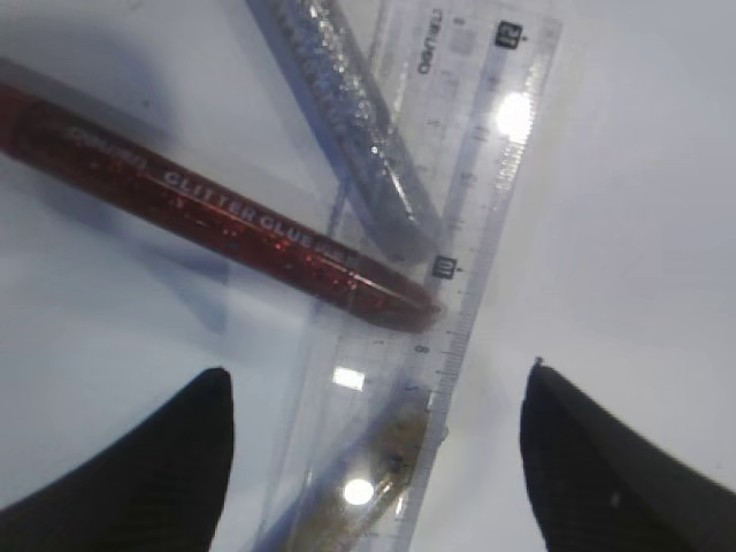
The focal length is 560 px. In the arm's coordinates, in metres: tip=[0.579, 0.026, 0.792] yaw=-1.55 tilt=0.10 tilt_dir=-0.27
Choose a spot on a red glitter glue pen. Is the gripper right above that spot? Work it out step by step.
Red glitter glue pen: pixel (41, 135)
Going straight down, the gripper lands at: (375, 361)
Gap right in the image ≈ -0.068 m
Gap up in the image ≈ 0.055 m
Image right, in the arm's axes = (cos(yaw), sin(yaw)) = (cos(-1.55), sin(-1.55)) = (0.021, -1.000)
Image up, in the arm's axes = (-sin(yaw), cos(yaw)) = (1.000, 0.021)
Move = gap right × image right + gap up × image up = -0.068 × (0.021, -1.000) + 0.055 × (1.000, 0.021) = (0.054, 0.069) m
New position = tip + move = (0.579, 0.026) + (0.054, 0.069) = (0.633, 0.095) m
Length of the move = √(0.054² + 0.069²) = 0.088 m
Lined up (within 0.02 m)? 0.088 ≥ 0.02, so no
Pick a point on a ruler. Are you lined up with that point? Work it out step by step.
Ruler: pixel (461, 79)
Going straight down, the gripper lands at: (375, 361)
Gap right in the image ≈ 0.019 m
Gap up in the image ≈ 0.067 m
Image right, in the arm's axes = (cos(yaw), sin(yaw)) = (cos(-1.55), sin(-1.55)) = (0.021, -1.000)
Image up, in the arm's axes = (-sin(yaw), cos(yaw)) = (1.000, 0.021)
Move = gap right × image right + gap up × image up = 0.019 × (0.021, -1.000) + 0.067 × (1.000, 0.021) = (0.067, -0.018) m
New position = tip + move = (0.579, 0.026) + (0.067, -0.018) = (0.646, 0.008) m
Length of the move = √(0.067² + (-0.018)²) = 0.069 m
Lined up (within 0.02 m)? 0.069 ≥ 0.02, so no
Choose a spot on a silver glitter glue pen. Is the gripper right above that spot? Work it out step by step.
Silver glitter glue pen: pixel (307, 35)
Going straight down, the gripper lands at: (375, 361)
Gap right in the image ≈ -0.014 m
Gap up in the image ≈ 0.075 m
Image right, in the arm's axes = (cos(yaw), sin(yaw)) = (cos(-1.55), sin(-1.55)) = (0.021, -1.000)
Image up, in the arm's axes = (-sin(yaw), cos(yaw)) = (1.000, 0.021)
Move = gap right × image right + gap up × image up = -0.014 × (0.021, -1.000) + 0.075 × (1.000, 0.021) = (0.075, 0.016) m
New position = tip + move = (0.579, 0.026) + (0.075, 0.016) = (0.654, 0.042) m
Length of the move = √(0.075² + 0.016²) = 0.077 m
Lined up (within 0.02 m)? 0.077 ≥ 0.02, so no
